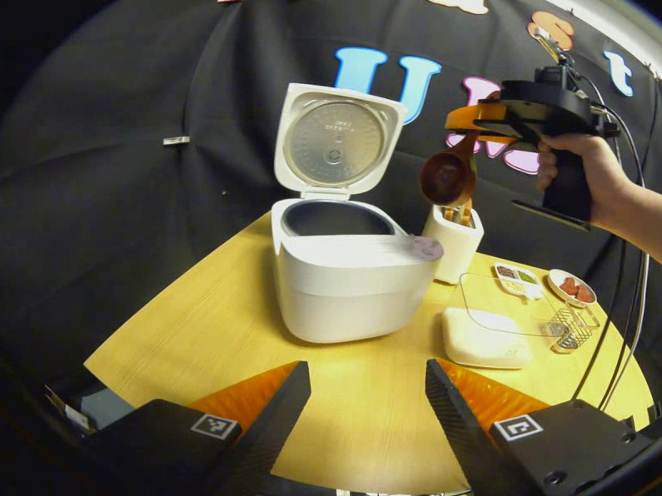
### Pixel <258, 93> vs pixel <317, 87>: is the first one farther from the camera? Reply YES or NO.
YES

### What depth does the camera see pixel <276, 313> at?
Around 44.1 cm.

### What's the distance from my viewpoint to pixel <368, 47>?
Roughly 58.9 cm from the viewpoint.

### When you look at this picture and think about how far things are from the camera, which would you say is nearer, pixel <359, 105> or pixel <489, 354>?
The closer one is pixel <489, 354>.

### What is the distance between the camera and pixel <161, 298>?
Around 41.5 cm.

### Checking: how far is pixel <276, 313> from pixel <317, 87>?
Best guess: 45.2 cm.

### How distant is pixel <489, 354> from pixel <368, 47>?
My estimate is 94.8 cm.

